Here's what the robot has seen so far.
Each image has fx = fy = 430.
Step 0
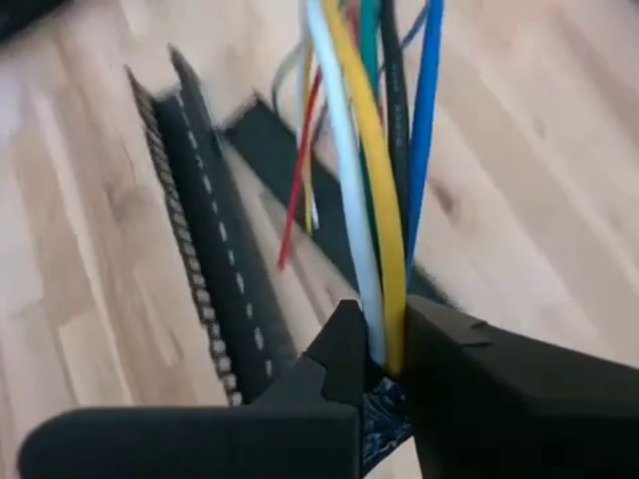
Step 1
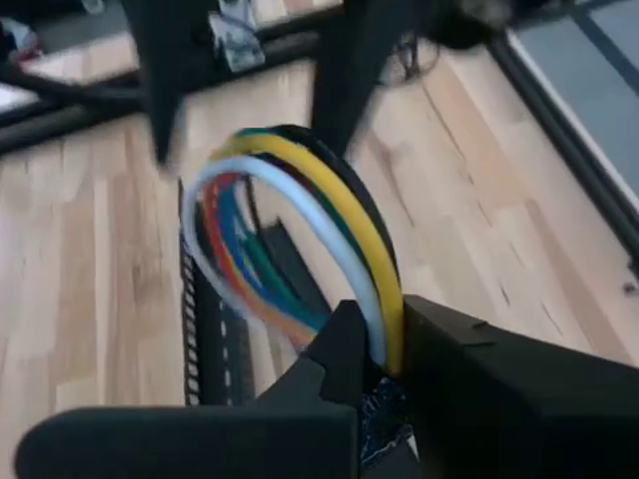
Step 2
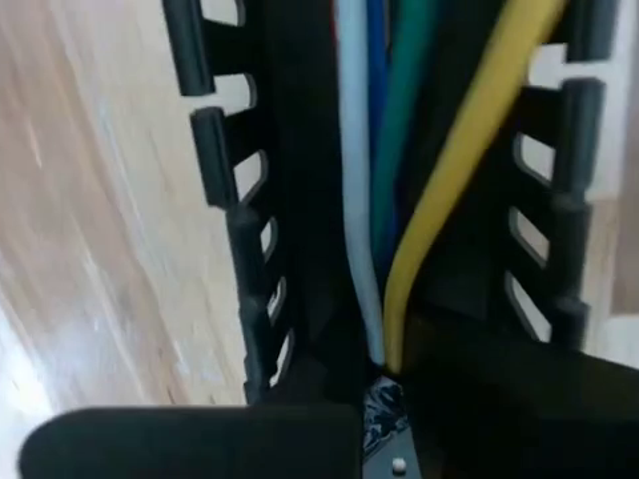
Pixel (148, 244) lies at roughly 4 inches from the camera.
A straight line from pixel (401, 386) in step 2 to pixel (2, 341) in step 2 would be 5 inches long.
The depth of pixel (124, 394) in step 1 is 17 inches.
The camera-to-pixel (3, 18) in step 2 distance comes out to 4 inches.
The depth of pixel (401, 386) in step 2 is 4 inches.
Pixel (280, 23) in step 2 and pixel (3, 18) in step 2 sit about 2 inches from each other.
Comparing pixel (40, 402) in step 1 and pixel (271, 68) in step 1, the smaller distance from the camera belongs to pixel (40, 402) in step 1.
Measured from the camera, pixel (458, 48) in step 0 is 15 inches away.
